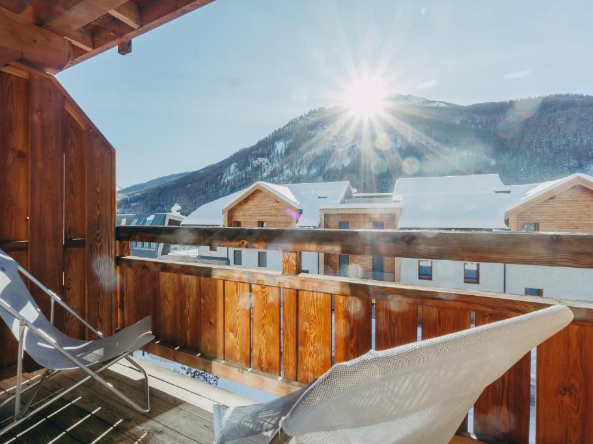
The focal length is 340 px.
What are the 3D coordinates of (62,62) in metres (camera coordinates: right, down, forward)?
(-1.46, -1.00, 2.11)

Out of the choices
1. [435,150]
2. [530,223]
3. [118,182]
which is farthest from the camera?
[435,150]

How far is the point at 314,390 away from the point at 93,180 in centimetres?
234

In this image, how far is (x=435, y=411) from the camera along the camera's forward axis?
2.03 ft

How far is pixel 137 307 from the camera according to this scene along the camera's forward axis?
7.86ft

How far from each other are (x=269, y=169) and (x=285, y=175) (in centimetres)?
170

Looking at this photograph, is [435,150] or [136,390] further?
[435,150]

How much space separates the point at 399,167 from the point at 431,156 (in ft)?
7.15

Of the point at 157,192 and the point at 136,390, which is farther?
the point at 157,192

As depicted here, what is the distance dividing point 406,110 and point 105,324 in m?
24.8

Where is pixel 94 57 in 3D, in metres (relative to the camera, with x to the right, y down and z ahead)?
(-1.55, -1.27, 2.59)

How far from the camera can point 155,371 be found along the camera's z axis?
2124mm

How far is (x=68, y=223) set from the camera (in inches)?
87.5

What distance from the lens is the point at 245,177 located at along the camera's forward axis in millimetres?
25278

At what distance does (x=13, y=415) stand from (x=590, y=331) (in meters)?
2.51

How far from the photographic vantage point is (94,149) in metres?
2.28

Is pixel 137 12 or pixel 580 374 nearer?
pixel 580 374

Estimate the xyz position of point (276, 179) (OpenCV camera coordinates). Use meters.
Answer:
(-1.47, -3.21, 25.43)

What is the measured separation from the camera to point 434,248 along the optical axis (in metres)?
1.30

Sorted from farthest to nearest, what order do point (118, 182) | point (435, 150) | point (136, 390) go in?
point (435, 150) > point (118, 182) > point (136, 390)

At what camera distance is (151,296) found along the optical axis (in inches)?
91.8

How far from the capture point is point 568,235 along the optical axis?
110cm

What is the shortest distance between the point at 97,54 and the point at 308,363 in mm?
2656
